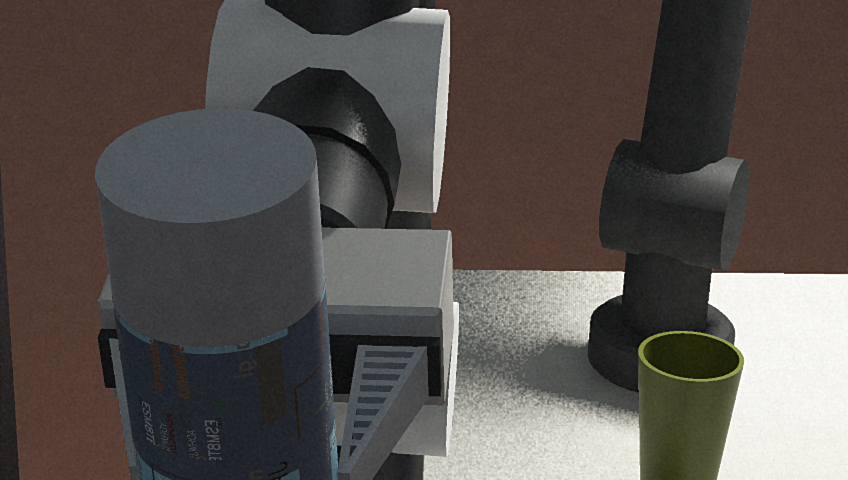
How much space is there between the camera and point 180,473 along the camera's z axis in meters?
0.546

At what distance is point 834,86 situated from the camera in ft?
13.949

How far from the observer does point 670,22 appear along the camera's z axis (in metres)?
1.312

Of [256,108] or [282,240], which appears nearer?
[282,240]

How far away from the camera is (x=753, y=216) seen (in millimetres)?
3591

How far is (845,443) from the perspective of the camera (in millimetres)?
1311

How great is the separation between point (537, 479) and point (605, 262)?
2147 millimetres

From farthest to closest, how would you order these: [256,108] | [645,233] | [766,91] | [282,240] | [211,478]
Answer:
[766,91]
[645,233]
[256,108]
[211,478]
[282,240]

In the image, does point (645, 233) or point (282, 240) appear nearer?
point (282, 240)

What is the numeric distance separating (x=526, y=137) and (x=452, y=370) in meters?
2.924

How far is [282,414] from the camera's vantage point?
0.538 m

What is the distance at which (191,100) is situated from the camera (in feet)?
13.219

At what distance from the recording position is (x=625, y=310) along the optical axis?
137.6 centimetres

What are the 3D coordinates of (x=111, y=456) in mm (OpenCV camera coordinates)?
(-446, 309, 2740)

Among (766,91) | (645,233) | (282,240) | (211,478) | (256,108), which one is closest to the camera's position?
(282,240)

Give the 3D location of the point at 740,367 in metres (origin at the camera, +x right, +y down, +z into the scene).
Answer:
(0.195, 0.079, 1.186)

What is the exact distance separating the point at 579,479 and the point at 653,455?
6.9 centimetres

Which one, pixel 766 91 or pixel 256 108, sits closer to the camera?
pixel 256 108

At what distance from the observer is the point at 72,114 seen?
3.932 metres

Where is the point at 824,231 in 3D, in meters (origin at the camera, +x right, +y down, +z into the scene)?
(0.738, -0.016, 3.540)

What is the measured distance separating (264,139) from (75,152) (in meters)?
3.285

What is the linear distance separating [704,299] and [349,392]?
75.9cm

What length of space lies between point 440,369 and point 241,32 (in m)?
0.187
